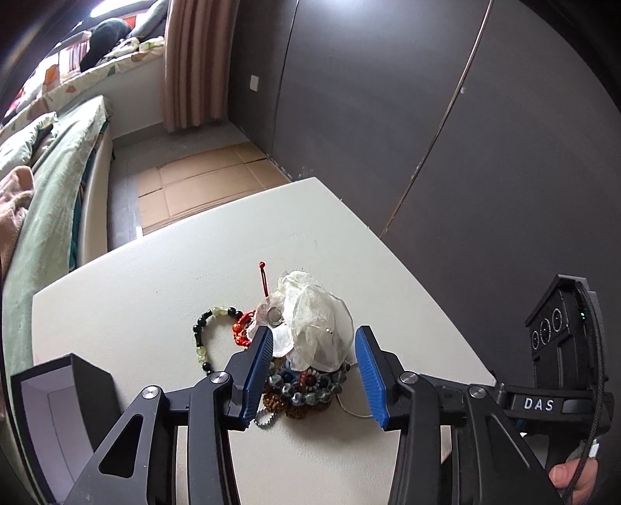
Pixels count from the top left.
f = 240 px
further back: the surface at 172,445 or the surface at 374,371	The surface at 374,371
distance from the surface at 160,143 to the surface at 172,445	1602 mm
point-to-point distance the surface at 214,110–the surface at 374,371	1683 mm
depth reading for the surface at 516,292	406 mm
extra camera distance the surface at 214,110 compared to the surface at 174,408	1140 mm
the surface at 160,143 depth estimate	1098 mm
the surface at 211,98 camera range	1114 mm
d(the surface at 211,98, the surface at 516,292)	1735 mm
